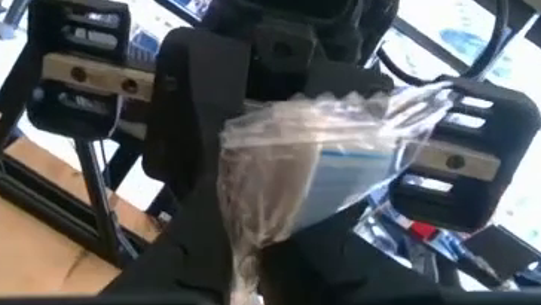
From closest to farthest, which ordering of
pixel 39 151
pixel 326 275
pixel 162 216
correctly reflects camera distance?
pixel 326 275 < pixel 39 151 < pixel 162 216

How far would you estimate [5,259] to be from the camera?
0.549m

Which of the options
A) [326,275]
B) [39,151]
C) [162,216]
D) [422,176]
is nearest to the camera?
[326,275]

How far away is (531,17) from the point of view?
9.381ft

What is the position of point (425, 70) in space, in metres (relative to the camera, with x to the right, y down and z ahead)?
(0.871, -0.474, 2.858)

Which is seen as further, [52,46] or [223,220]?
[52,46]

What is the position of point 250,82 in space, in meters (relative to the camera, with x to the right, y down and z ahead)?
(-0.008, -0.027, 0.185)

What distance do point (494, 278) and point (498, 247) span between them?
17.7 centimetres

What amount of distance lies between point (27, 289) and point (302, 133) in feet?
1.848

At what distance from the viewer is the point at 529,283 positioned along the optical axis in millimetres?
2764

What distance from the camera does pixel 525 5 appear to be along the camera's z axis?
283.0cm

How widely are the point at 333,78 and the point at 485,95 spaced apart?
0.054m

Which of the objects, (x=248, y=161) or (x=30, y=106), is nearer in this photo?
(x=248, y=161)

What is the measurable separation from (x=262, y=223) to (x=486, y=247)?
287.4cm

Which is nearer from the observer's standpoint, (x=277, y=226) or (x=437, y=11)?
(x=277, y=226)

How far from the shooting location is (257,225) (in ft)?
0.283

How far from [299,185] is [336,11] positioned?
0.422 ft

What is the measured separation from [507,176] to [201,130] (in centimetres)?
11.8

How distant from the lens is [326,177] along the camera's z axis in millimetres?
83

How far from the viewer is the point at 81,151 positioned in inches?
24.11

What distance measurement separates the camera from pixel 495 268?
2.689m

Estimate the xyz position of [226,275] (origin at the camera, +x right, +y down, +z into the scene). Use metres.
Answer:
(-0.006, 0.016, 0.066)

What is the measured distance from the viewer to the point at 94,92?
19.4 cm
